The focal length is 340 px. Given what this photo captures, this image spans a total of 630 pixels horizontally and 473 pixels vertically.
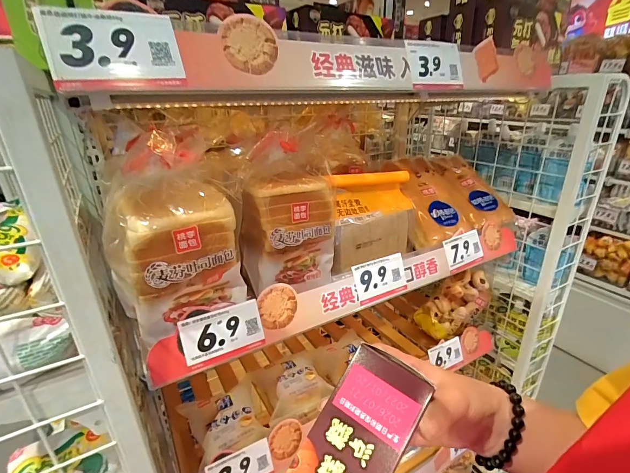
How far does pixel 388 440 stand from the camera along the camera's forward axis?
18.0cm

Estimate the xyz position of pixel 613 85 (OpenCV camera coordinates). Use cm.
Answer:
(47.8, -24.1, 53.9)

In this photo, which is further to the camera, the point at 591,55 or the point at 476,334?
the point at 591,55

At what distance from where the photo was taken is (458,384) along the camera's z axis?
269 millimetres

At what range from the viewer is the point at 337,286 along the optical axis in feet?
1.596

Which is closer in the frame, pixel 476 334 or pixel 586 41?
pixel 476 334

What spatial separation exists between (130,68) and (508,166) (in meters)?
0.707

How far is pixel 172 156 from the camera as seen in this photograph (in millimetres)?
332

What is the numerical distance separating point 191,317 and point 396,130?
0.676m

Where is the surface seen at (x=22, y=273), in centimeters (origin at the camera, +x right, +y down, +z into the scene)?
(-25.5, 3.3, 31.0)

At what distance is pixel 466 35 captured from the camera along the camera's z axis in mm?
498

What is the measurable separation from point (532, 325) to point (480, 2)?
2.101ft

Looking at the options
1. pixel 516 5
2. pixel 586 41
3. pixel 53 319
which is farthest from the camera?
pixel 586 41

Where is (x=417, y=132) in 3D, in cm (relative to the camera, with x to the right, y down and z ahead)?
(26.0, -26.2, 86.9)

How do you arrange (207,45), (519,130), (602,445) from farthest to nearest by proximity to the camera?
(519,130) > (207,45) > (602,445)

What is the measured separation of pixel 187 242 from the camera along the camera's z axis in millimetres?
354

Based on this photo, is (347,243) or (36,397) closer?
(36,397)

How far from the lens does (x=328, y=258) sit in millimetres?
520

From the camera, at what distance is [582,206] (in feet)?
2.118

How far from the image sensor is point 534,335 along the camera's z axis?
29.72 inches

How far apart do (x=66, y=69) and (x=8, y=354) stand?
21.6cm

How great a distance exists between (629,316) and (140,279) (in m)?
2.067

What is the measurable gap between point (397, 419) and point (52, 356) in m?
0.262
